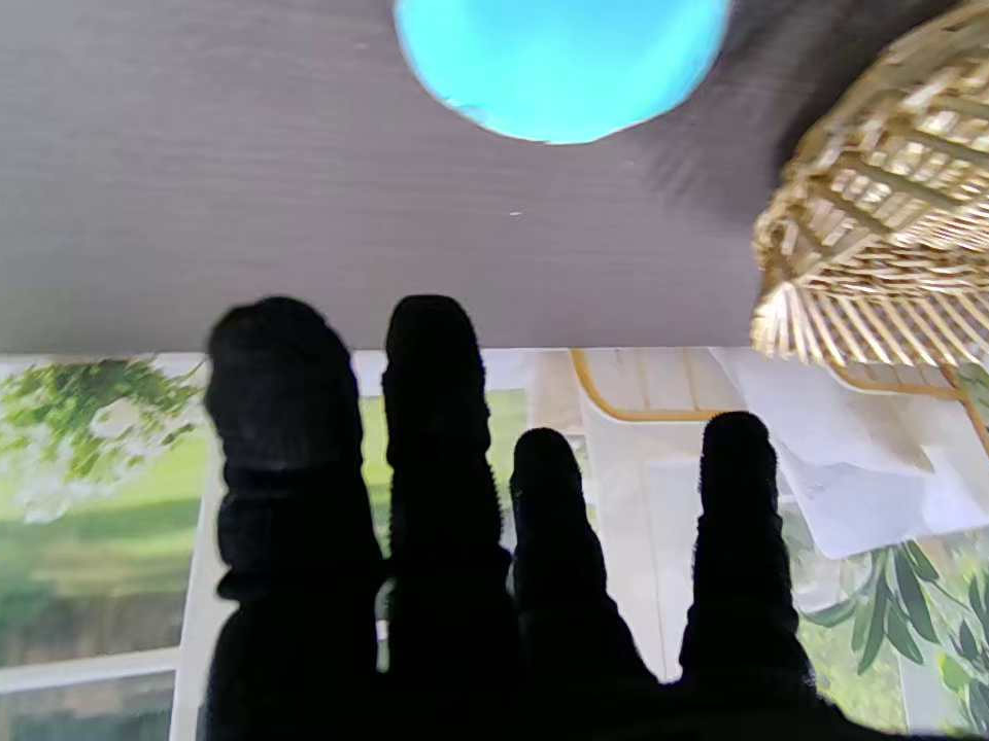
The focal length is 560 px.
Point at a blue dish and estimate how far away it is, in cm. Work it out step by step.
Position in the image: (559, 61)
Edges: (413, 72), (707, 72)
Size in pixels = 707 - 413 = 294 px
Physical size ≈ 9.0 cm
Distance = focal length · physical size / size in pixels = 560 · 9.0 / 294 = 17.1 cm
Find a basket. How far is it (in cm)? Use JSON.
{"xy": [956, 197], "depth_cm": 14.7}
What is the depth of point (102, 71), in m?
0.166
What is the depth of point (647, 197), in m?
0.268
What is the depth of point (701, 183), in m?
0.263
